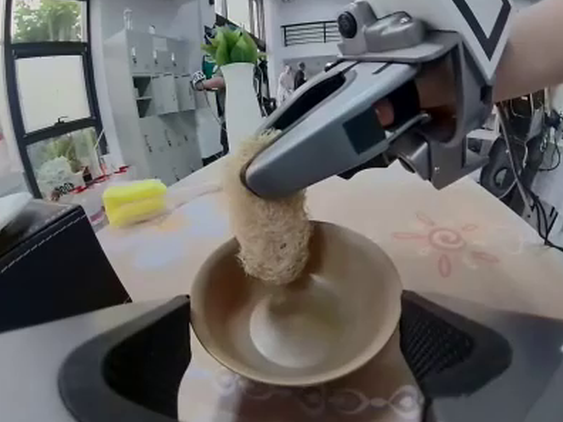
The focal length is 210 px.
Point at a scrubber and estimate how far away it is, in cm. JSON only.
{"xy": [272, 230], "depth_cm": 13.0}
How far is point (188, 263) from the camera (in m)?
0.20
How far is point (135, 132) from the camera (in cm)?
182.8
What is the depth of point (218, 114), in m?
3.15
